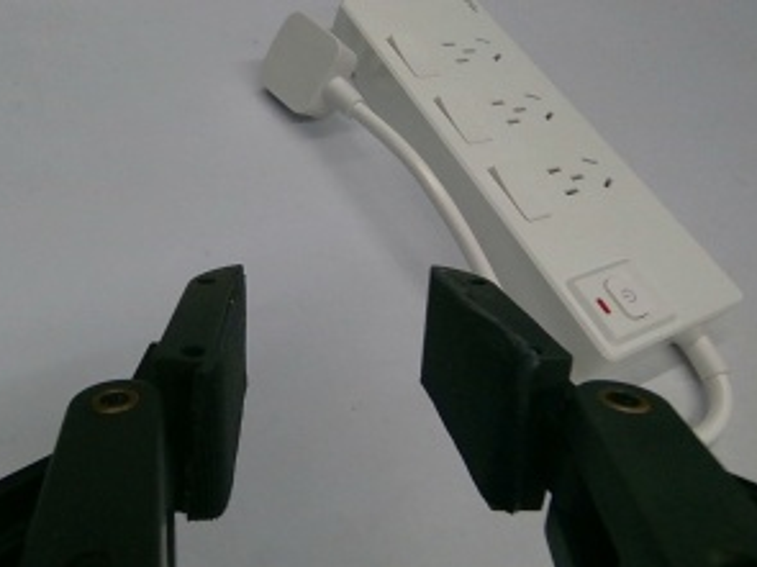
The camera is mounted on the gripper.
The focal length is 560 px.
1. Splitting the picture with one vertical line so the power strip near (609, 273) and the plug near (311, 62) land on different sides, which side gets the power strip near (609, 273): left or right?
Right
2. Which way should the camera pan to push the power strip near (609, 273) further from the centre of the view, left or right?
Left
